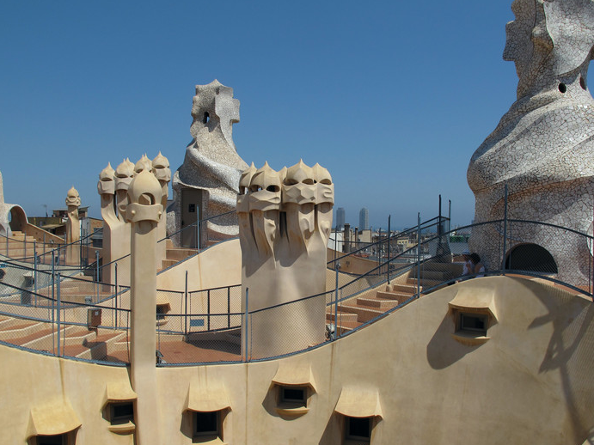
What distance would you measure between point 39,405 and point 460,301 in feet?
21.3

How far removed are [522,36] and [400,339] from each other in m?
7.16

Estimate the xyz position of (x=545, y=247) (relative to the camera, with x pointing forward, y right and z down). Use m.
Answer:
(9.47, 4.60, 0.47)

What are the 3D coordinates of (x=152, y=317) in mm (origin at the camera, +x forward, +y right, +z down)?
(8188, -2309, 1520)

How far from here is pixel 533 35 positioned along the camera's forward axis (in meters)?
10.4

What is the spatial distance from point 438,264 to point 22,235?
18993 millimetres

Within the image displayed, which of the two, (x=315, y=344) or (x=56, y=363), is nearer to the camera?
(x=56, y=363)

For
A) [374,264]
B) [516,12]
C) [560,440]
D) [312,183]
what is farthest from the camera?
[374,264]

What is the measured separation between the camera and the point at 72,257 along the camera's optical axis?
17754mm

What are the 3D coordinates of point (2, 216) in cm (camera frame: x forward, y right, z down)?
(2181, -1251, -23)

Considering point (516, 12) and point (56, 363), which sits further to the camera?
point (516, 12)

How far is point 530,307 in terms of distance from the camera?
772 centimetres

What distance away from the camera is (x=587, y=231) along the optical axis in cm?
930

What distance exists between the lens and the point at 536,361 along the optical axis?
7.58 meters

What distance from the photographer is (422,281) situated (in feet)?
34.8

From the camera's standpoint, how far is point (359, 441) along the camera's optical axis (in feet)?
27.8

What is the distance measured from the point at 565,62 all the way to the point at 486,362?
6.33 meters

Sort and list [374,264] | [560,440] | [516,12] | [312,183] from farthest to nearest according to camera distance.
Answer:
[374,264]
[516,12]
[312,183]
[560,440]

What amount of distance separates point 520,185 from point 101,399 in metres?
8.19

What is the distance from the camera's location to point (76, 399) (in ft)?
25.5

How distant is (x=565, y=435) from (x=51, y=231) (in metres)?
27.5

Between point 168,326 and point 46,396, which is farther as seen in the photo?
point 168,326

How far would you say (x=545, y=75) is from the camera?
10.4 metres
